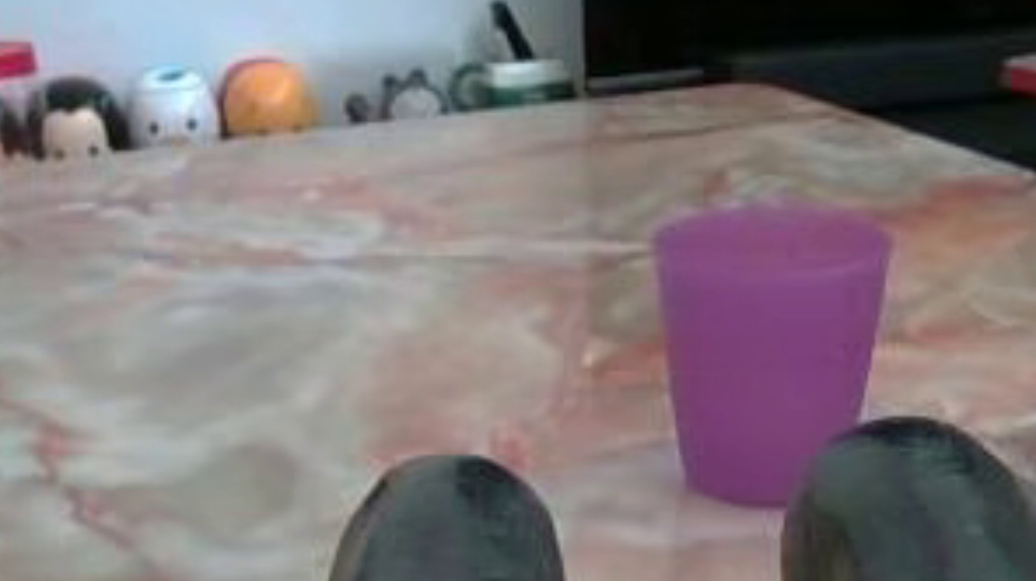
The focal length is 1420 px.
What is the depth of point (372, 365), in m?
0.586
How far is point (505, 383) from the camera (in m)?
0.560
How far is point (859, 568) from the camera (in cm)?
8.6
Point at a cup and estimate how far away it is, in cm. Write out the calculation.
Pixel: (768, 288)
Endpoints: (670, 357), (869, 357)
Span in pixels = 869 - 670 = 199 px
Actual span ~ 6.1 cm
Depth = focal length * actual span / span in pixels = 1420 * 6.1 / 199 = 43.5 cm
